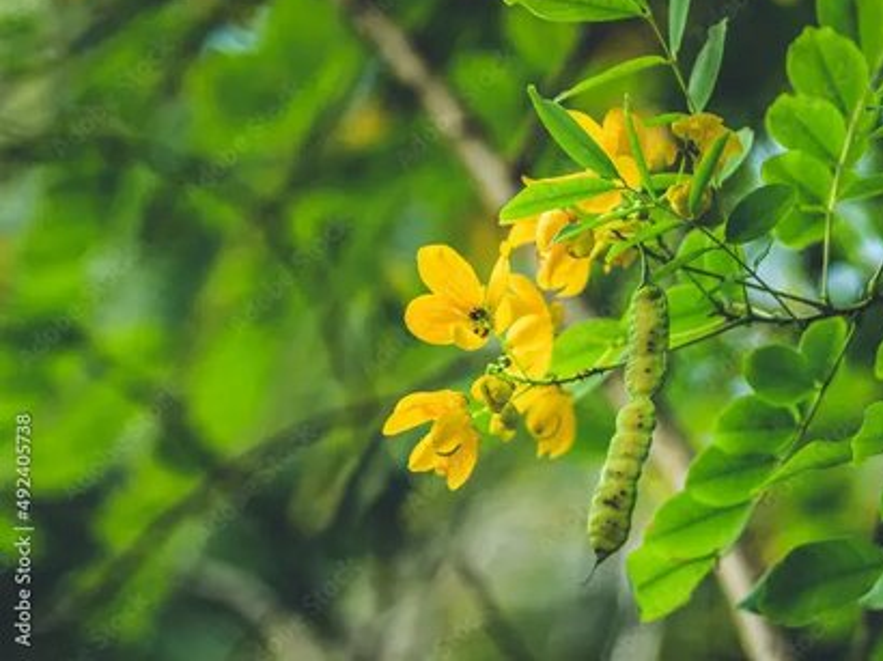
Measured across, the elongated seed pod seen at (x=621, y=476) comes to 1.0 centimetres.
The estimated length of the yellow petal seen at (x=421, y=410) is 2.6 centimetres.
Of the elongated seed pod seen at (x=621, y=476) and the green leaf seen at (x=817, y=580), the one nearer the lens is the elongated seed pod.
